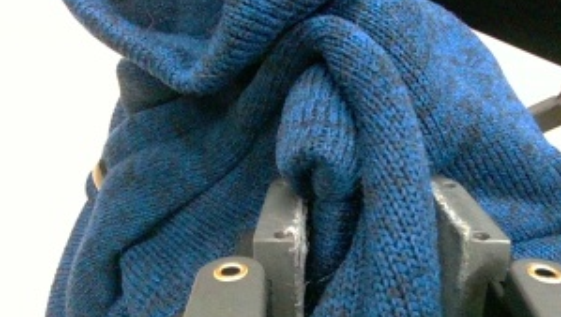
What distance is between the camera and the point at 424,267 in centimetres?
7.2

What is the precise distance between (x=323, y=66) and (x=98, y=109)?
19.9cm

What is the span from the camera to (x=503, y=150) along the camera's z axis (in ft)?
0.318

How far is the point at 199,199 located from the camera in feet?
0.401

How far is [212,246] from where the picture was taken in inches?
4.28

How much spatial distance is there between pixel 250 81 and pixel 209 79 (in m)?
0.018

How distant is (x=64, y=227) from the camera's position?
203 mm

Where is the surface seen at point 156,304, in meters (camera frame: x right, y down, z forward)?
(-0.030, 0.036, 0.101)

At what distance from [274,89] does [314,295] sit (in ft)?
0.175

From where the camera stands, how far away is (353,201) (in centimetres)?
8.8

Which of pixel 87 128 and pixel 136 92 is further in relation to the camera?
pixel 87 128

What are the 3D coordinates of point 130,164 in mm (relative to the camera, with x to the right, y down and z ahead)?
(-45, 2, 129)

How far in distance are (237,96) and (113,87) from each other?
0.571 feet

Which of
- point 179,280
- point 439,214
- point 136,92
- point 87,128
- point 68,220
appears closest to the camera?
point 439,214

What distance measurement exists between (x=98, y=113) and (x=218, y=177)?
16.1 centimetres

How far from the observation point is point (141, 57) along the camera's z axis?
0.111m

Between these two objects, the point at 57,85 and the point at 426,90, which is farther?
the point at 57,85

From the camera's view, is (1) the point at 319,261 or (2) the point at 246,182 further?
(2) the point at 246,182

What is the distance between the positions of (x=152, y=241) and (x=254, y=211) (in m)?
0.033

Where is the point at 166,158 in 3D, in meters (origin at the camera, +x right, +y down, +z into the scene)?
(-0.034, 0.000, 0.126)

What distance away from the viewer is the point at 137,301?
10.6 centimetres

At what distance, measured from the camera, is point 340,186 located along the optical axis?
0.279ft

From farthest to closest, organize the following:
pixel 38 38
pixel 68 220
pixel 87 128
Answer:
pixel 38 38, pixel 87 128, pixel 68 220
